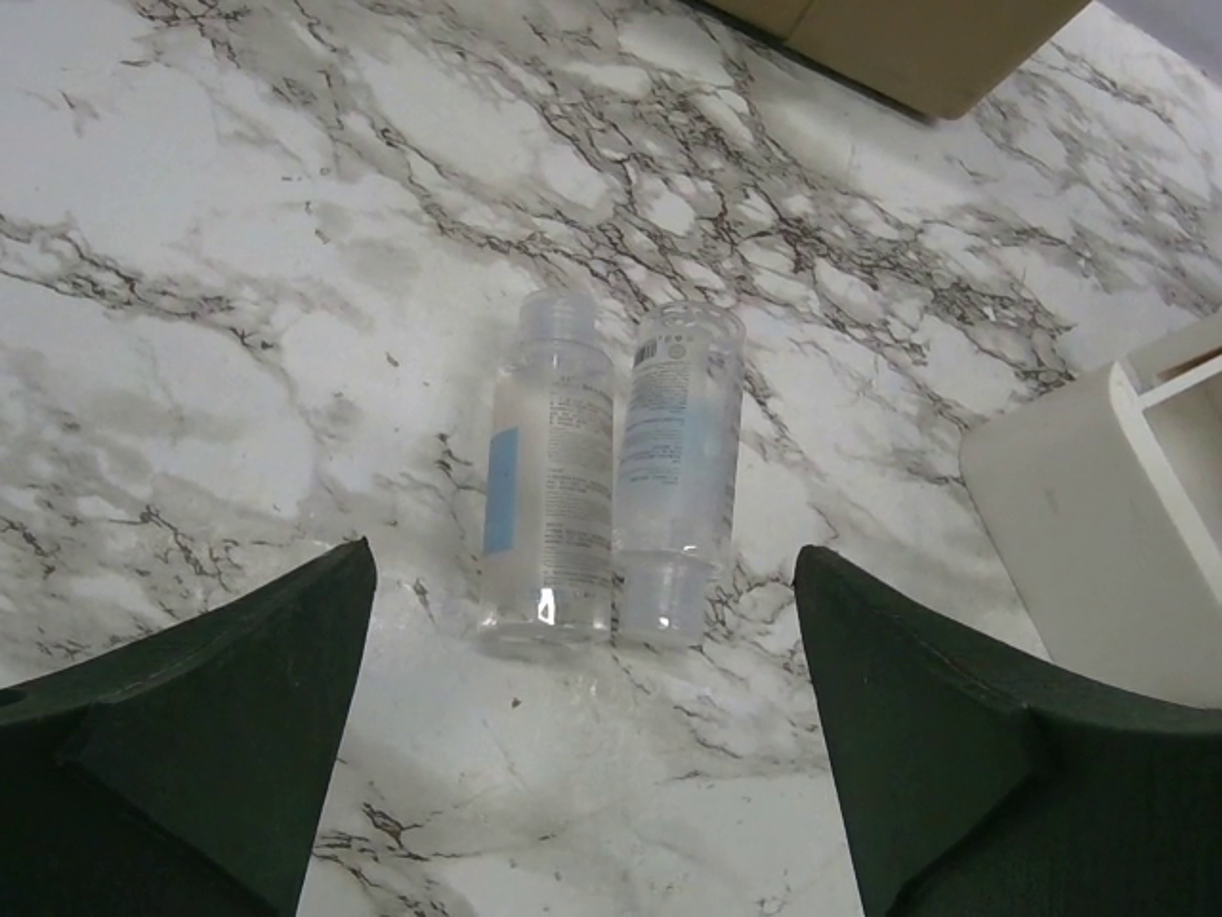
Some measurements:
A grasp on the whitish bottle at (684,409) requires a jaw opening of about 3.8 centimetres.
